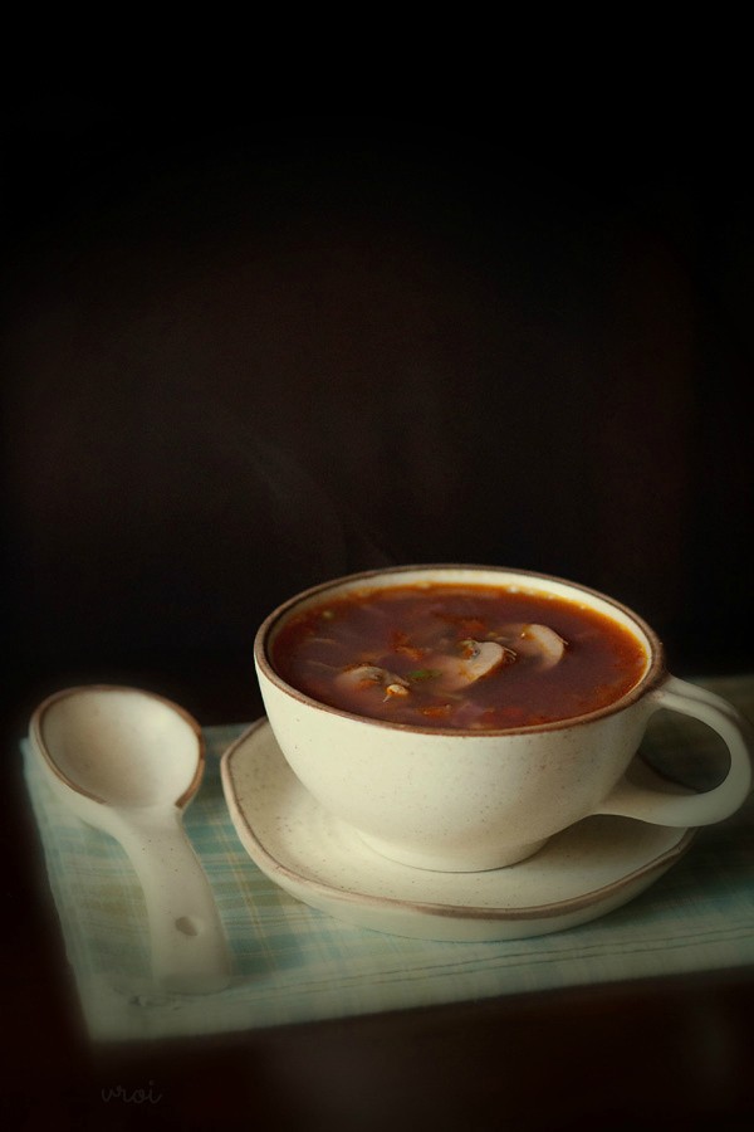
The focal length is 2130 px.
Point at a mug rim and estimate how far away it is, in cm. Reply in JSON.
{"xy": [412, 728], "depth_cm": 59.6}
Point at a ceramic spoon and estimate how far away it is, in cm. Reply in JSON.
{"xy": [142, 814], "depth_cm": 67.6}
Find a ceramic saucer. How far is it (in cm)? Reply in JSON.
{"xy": [434, 896], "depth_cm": 62.4}
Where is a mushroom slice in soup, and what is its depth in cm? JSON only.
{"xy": [471, 663], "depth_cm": 64.2}
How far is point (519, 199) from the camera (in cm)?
79.4
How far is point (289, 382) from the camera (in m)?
0.81
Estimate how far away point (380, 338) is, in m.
0.81
